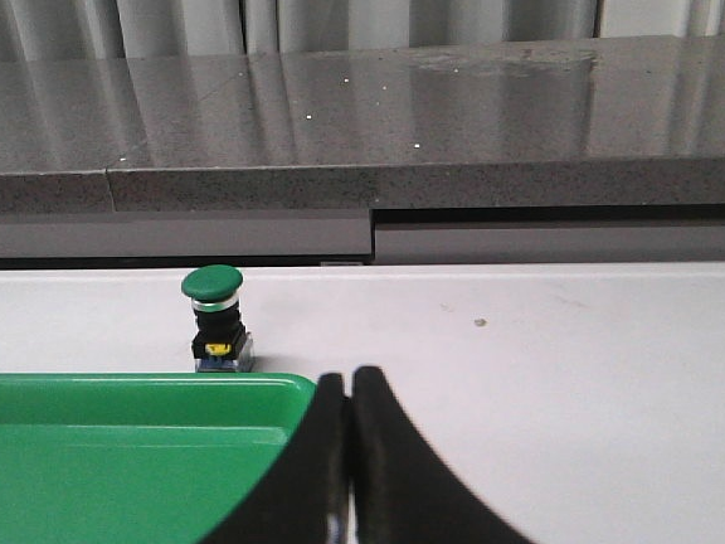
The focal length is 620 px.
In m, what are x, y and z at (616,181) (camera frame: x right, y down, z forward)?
(0.202, -0.072, 0.501)

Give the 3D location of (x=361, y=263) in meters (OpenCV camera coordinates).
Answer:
(-0.001, -0.008, 0.570)

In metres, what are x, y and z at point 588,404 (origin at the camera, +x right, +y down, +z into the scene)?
(0.139, 0.081, 0.391)

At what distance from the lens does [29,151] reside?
1.899 feet

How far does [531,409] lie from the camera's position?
38.8 cm

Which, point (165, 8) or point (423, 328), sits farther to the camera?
point (165, 8)

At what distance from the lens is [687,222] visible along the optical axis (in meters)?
0.531

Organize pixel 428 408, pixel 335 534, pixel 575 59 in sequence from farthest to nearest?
pixel 575 59, pixel 428 408, pixel 335 534

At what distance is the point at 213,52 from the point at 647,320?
2.599ft

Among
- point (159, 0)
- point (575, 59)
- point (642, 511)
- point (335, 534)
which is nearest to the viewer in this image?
point (335, 534)

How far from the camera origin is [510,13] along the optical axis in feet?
3.233

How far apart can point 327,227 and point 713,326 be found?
308 mm

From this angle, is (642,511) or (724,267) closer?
(642,511)

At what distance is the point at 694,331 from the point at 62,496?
421 mm

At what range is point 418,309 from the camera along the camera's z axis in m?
0.492

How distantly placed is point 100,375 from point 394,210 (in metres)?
0.276

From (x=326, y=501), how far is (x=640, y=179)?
492 mm

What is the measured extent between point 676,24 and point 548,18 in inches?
7.68

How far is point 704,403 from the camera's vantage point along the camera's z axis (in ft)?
1.276

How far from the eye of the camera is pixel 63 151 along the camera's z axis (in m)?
0.575

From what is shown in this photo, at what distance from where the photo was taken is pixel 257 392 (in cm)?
37.8

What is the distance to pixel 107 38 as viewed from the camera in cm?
99.6

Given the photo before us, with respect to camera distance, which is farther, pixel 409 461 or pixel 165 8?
pixel 165 8
